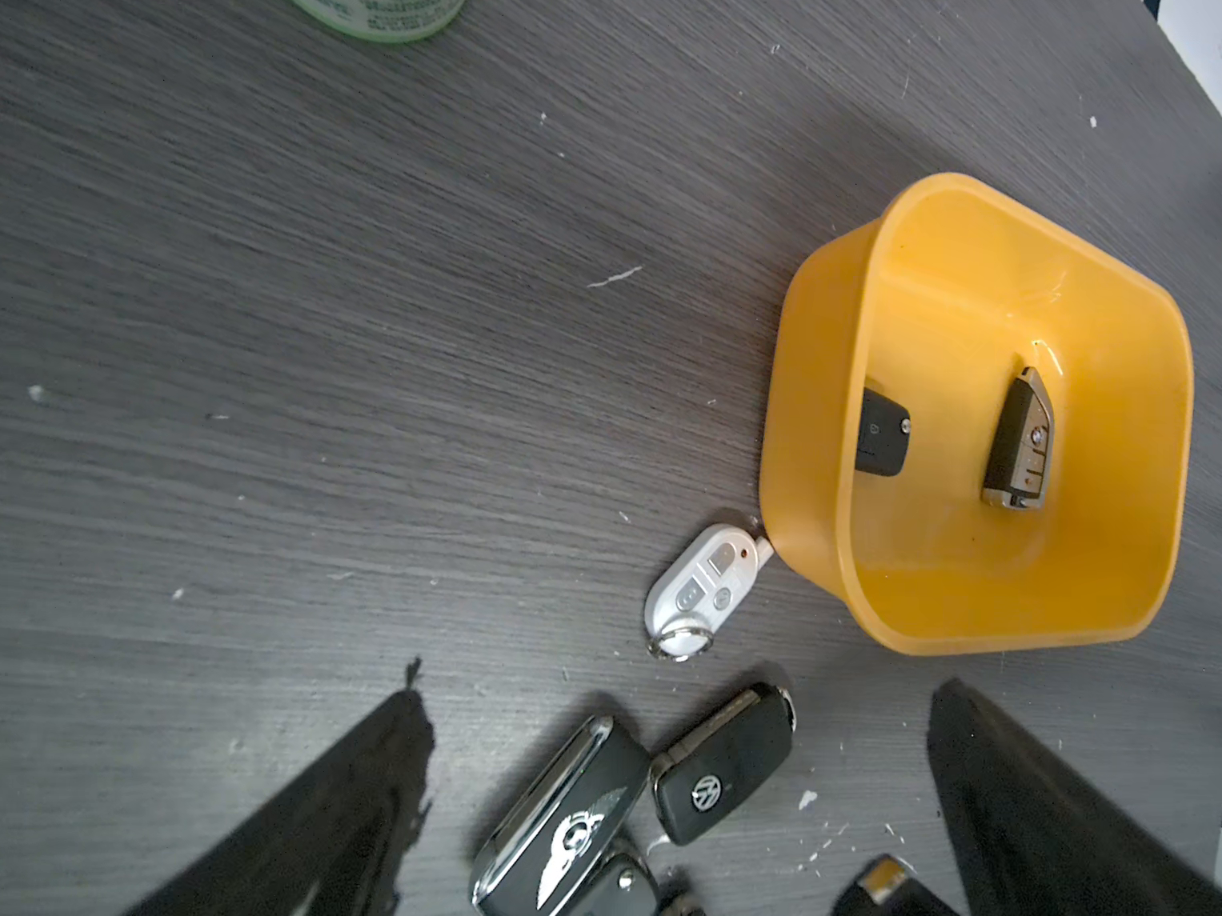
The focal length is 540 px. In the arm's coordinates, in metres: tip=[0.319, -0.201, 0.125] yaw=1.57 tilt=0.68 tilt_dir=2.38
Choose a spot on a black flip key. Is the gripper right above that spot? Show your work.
Black flip key: at (711, 770)
Going straight down, the gripper lands at: (524, 572)
Offset right in the picture ≈ 0.069 m
Offset up in the picture ≈ -0.078 m
Picture right, in the arm's axes = (cos(yaw), sin(yaw)) = (cos(1.57), sin(1.57)) = (0.001, 1.000)
Picture up, in the arm's axes = (-sin(yaw), cos(yaw)) = (-1.000, 0.001)
Move = offset right · picture right + offset up · picture up = 0.069 · (0.001, 1.000) + (-0.078) · (-1.000, 0.001) = (0.078, 0.069) m
Goal = tip + move = (0.319, -0.201) + (0.078, 0.069) = (0.397, -0.132) m
Distance to move = √(0.078² + 0.069²) = 0.104 m
Lined up (within 0.02 m)? 0.104 ≥ 0.02, so no
